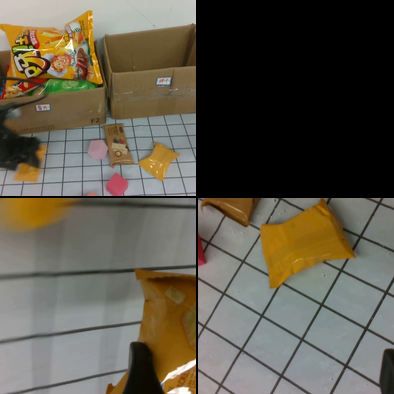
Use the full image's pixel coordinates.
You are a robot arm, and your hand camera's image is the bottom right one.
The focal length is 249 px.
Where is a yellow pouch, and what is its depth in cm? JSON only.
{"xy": [302, 245], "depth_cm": 23.7}
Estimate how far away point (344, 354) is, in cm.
23.9
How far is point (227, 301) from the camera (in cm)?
26.6
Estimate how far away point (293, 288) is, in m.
0.258
